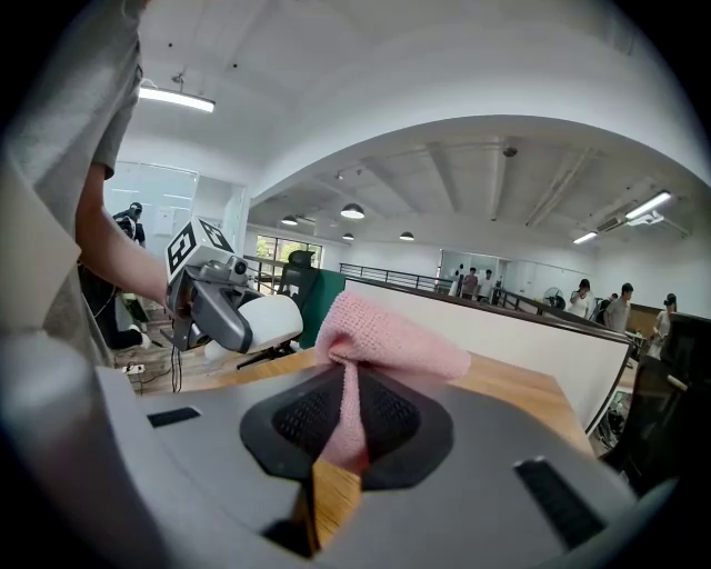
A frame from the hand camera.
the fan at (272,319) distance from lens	15 cm.
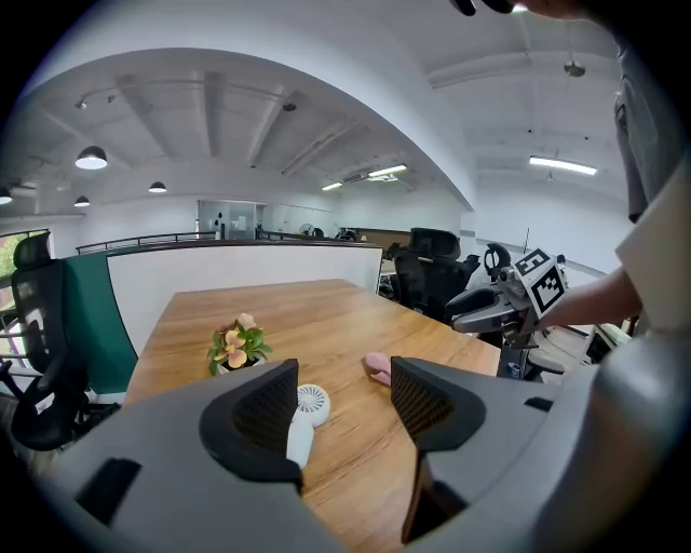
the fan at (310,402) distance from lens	23 cm.
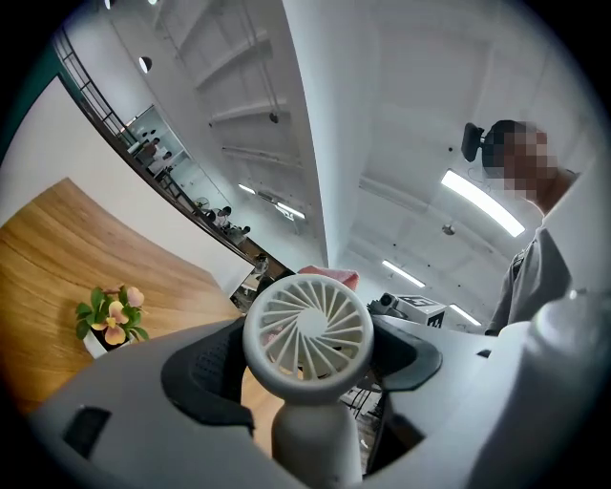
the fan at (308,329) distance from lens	9 cm.
